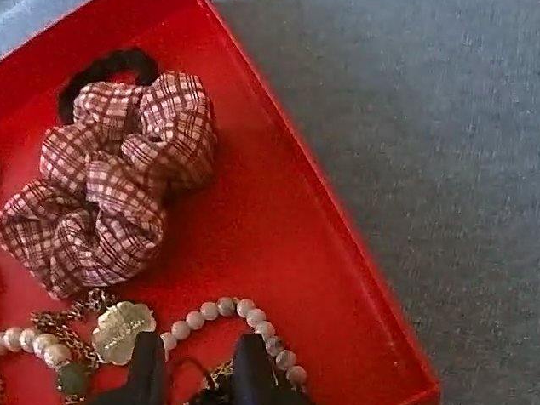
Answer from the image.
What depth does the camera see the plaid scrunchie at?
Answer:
18.1 cm
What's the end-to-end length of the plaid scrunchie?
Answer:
9.6 cm
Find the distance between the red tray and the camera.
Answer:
17.5 cm
